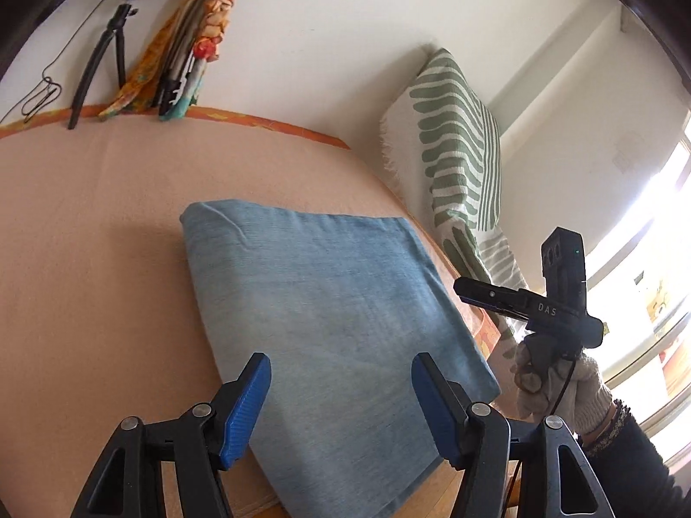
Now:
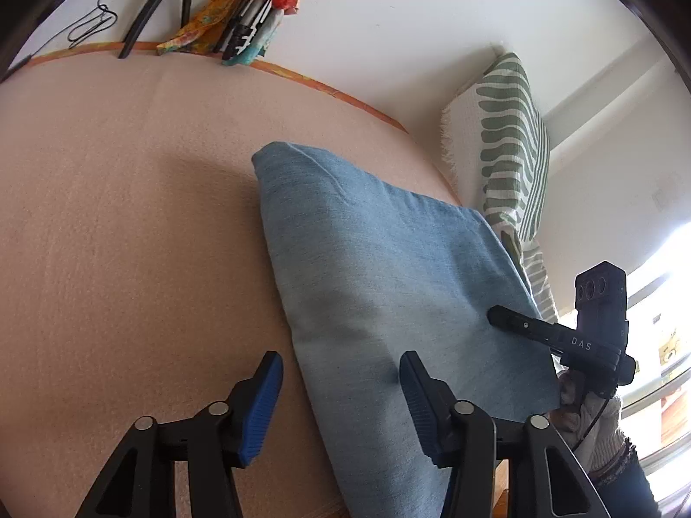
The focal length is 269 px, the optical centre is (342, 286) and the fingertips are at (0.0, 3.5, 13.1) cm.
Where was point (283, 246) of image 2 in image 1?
[199, 293]
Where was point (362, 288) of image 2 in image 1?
[254, 324]
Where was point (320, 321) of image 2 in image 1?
[231, 349]
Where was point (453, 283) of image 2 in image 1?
[376, 291]
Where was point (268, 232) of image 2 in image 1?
[194, 281]
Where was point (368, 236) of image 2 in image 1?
[265, 275]
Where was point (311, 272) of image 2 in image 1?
[218, 313]
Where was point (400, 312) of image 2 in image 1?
[292, 338]
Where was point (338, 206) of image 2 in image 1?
[239, 254]
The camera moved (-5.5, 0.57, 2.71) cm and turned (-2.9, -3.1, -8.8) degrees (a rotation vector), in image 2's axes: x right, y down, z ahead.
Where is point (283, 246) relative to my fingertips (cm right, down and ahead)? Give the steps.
In image 1: (199, 293)
Lens distortion: too large to triangulate
Depth ≈ 14.1 cm
Right of the camera = (x - centre x) × depth / focal length = (283 - 342) × 14.1 / 269 = -3.1 cm
Down from the camera = (y - centre y) × depth / focal length = (246 - 286) × 14.1 / 269 = -2.1 cm
Offset = (right, down, depth) - fingertips = (-3.1, -2.1, 14.1) - (0.0, 3.5, 13.1) = (-3.1, -5.6, 1.0) cm
Would the fingertips close on that exact spot? no
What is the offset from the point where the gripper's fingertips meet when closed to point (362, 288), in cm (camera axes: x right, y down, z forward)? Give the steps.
In image 1: (254, 324)
Lens distortion: small
Corrected for the turn = (254, 324) rotated by (2.9, 3.1, 8.8) degrees = (267, 297)
Shift in x = 267 - 362 = -95 px
Pixels from centre = 267 - 342 = -75 px
Depth = (focal length × move right - pixels from centre × move ahead) / shift = (269 × (-5.5) - (-75) × 2.71) / (-95) = (-1479.5 - (-203.25)) / (-95) = -1276.25 / (-95) = 13.4 cm
Right of the camera = (x - centre x) × depth / focal length = (362 - 342) × 13.4 / 269 = 1.0 cm
Down from the camera = (y - centre y) × depth / focal length = (288 - 286) × 13.4 / 269 = 0.1 cm
Offset = (right, down, depth) - fingertips = (1.0, 0.1, 13.4) - (0.0, 3.5, 13.1) = (1.0, -3.4, 0.3) cm
Would the fingertips close on that exact spot? no
